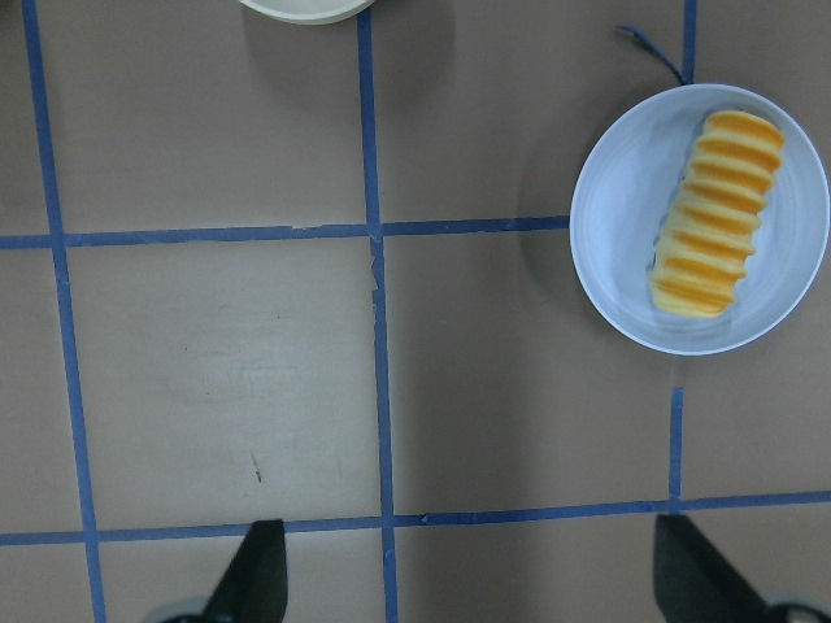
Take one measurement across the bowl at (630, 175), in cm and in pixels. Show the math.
Actual size ≈ 20.0 cm
Opposite edges: (699, 85), (699, 354)
Size in the image = 354 − 85 = 269 px
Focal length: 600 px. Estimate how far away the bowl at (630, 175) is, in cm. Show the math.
Depth = focal length × actual size ÷ size in the image = 600 × 20.0 ÷ 269 = 44.6 cm
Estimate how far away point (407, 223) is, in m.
0.461
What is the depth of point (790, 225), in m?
0.472
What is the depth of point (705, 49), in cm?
45.6
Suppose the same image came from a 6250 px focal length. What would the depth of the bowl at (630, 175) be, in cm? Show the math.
Depth = focal length × actual size ÷ size in the image = 6250 × 20.0 ÷ 269 = 464.7 cm
